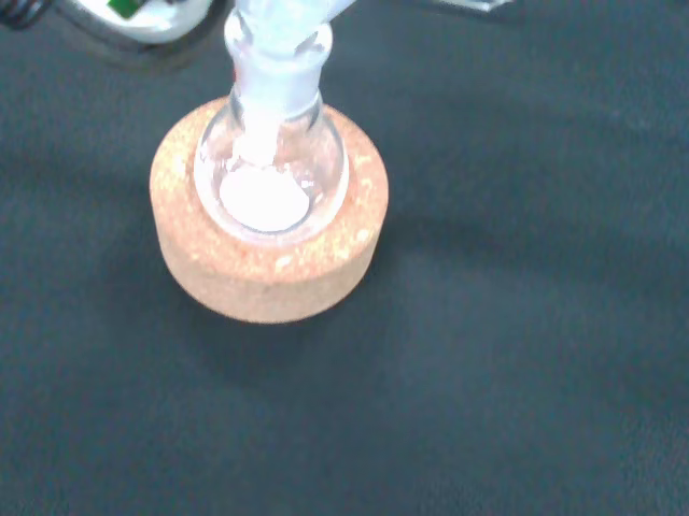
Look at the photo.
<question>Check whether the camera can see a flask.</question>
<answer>Yes</answer>
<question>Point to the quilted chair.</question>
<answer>I don't see the quilted chair anywhere in the frame.</answer>
